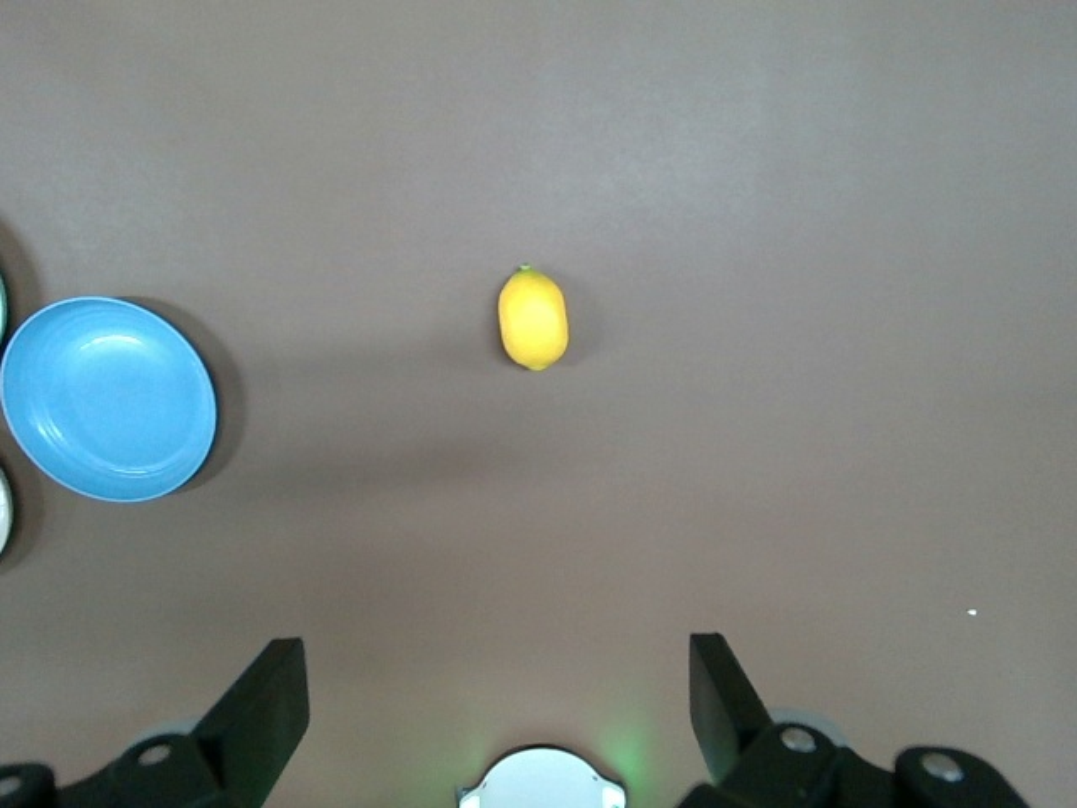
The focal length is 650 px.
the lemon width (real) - 56 millimeters
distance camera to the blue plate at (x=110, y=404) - 616 millimeters
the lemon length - 93 millimeters
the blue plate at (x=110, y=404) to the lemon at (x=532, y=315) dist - 416 millimeters
